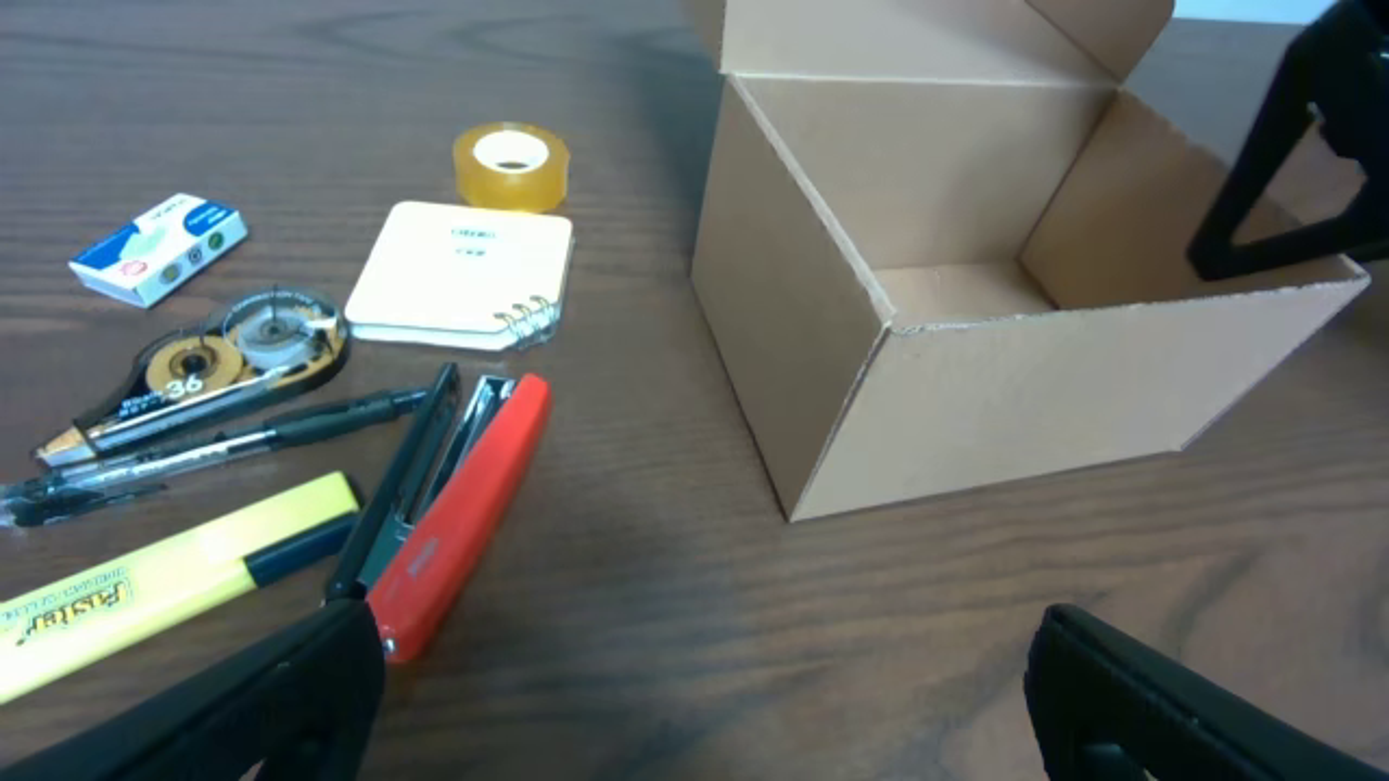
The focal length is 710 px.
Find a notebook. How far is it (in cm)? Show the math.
Position in the image: (461, 283)
Edges: (364, 268), (563, 286)
Size in pixels = √((563 - 364)² + (286 - 268)²) = 200 px
Physical size ≈ 8.0 cm
Distance from the camera = focal length × physical size / size in pixels = 710 × 8.0 / 200 = 28.4 cm
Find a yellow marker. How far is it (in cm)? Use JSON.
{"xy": [79, 619], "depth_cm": 18.5}
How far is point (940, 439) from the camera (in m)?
0.23
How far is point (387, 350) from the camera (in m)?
0.28
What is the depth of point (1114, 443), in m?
0.28
